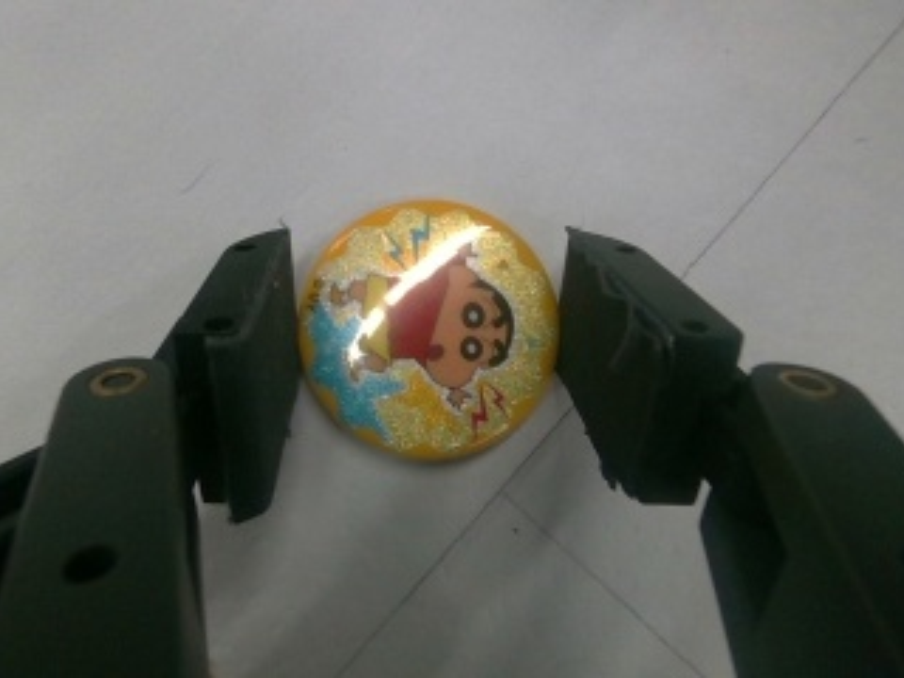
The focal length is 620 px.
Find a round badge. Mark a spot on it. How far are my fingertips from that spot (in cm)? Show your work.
Where the fingertips would meet: pixel (414, 312), depth: about 10.8 cm
Round badge: pixel (430, 303), depth: about 10.1 cm
Forward = object depth - fingertip depth = 10.1 - 10.8 = -0.7 cm
Right of the fingertips: about 0.2 cm
Down from the fingertips: about -0.1 cm
Total distance = sqrt(forward^2 + right^2 + down^2) = sqrt((-0.7)^2 + 0.2^2 + (-0.1)^2) = 0.7 cm
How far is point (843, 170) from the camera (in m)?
0.112
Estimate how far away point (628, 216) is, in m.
0.110
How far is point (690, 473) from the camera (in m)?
0.078
